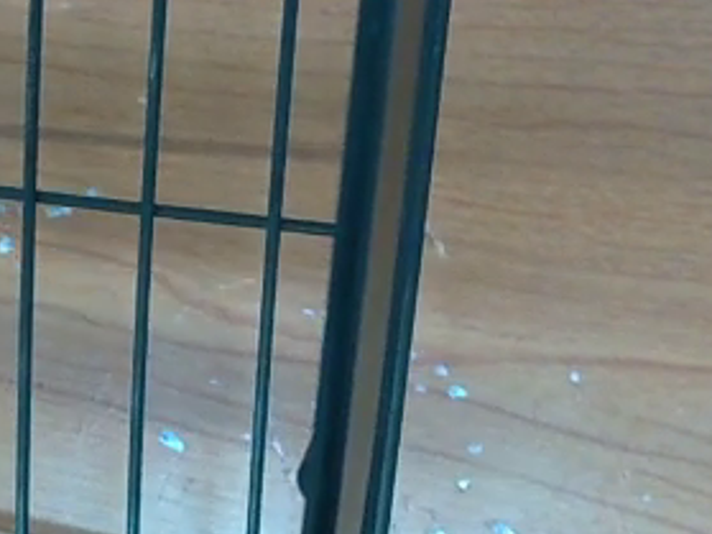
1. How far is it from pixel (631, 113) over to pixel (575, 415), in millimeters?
Best guess: 61mm.
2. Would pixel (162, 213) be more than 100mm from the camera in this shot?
yep
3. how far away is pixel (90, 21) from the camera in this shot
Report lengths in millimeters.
Pixel (90, 21) sits about 216mm away.
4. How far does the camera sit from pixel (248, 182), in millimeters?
Maybe 213mm.
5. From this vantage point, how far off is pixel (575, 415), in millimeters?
Roughly 208mm from the viewpoint.
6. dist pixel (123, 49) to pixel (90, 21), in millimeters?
~10mm
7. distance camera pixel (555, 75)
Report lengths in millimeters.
The camera is 199mm from pixel (555, 75).
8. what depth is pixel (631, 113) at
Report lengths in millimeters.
I'd say 198mm.
